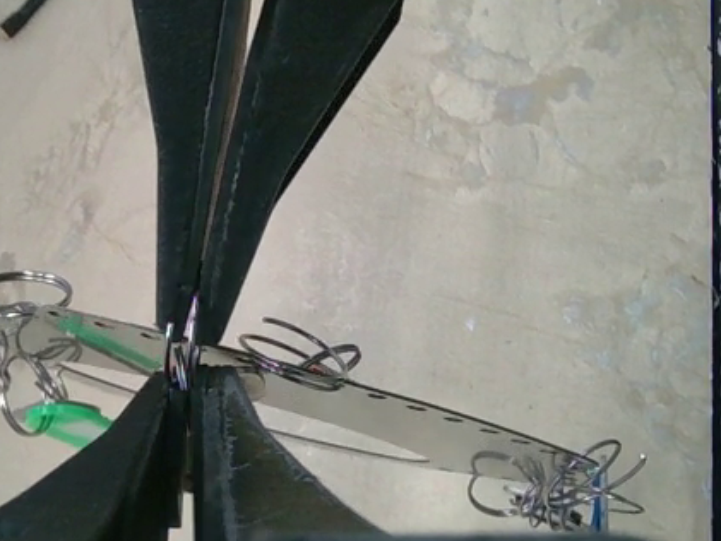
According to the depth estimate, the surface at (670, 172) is 36.1cm from the camera.
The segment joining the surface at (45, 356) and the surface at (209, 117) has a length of 8.6cm.
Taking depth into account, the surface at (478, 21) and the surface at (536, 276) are 16.1cm apart.
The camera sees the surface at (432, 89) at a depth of 42.0cm.
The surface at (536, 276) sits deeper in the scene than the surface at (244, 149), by 25.5cm.
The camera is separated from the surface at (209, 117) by 10.2cm.
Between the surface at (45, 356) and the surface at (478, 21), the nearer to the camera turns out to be the surface at (45, 356).
